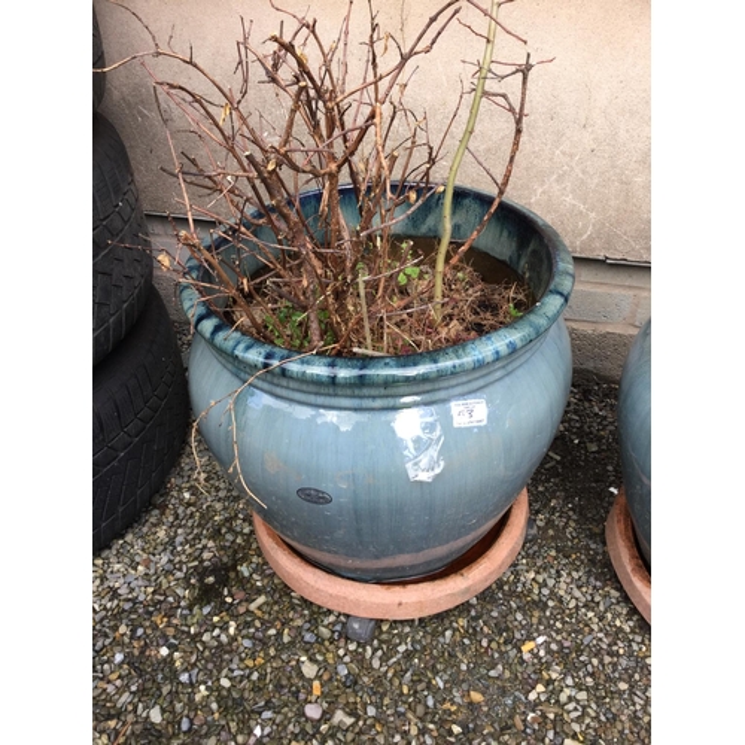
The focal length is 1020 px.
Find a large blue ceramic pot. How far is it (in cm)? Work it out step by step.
Location: (392, 414)
Opposite edges: (240, 492), (565, 328)
Size in pixels = √((565 - 240)² + (492 - 328)²) = 364 px
Actual size ≈ 41.8 cm
Distance = focal length · actual size / size in pixels = 1020 · 41.8 / 364 = 117.1 cm
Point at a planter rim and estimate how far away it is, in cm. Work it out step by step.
Location: (400, 362)
Opposite edges: (218, 350), (566, 303)
Size in pixels = √((566 - 218)² + (350 - 303)²) = 351 px
Actual size ≈ 38.6 cm
Distance = focal length · actual size / size in pixels = 1020 · 38.6 / 351 = 112.2 cm
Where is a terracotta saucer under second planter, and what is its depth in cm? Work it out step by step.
Location: (406, 590)
Opposite edges: (280, 578), (513, 560)
Size in pixels = √((513 - 280)² + (578 - 560)²) = 234 px
Actual size ≈ 31.4 cm
Distance = focal length · actual size / size in pixels = 1020 · 31.4 / 234 = 136.9 cm
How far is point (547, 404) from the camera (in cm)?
121.4
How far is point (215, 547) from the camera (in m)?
1.51
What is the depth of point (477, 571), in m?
1.38
